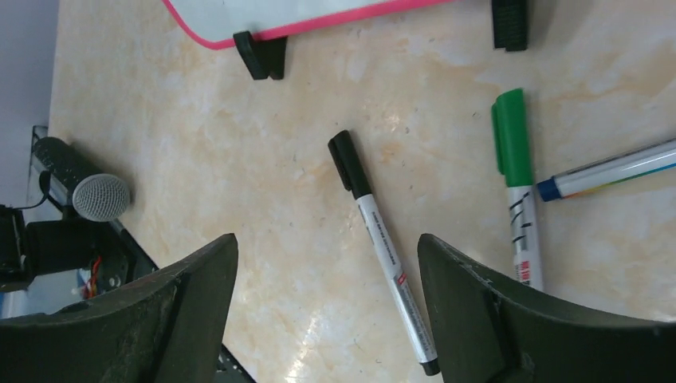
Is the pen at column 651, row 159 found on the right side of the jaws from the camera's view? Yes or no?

Yes.

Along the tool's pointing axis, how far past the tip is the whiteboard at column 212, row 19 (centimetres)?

15.8 centimetres.

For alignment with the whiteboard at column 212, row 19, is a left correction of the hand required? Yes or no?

Yes.

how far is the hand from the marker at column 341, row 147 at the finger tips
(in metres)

0.071 metres.

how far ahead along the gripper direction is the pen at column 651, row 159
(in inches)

0.3 inches.

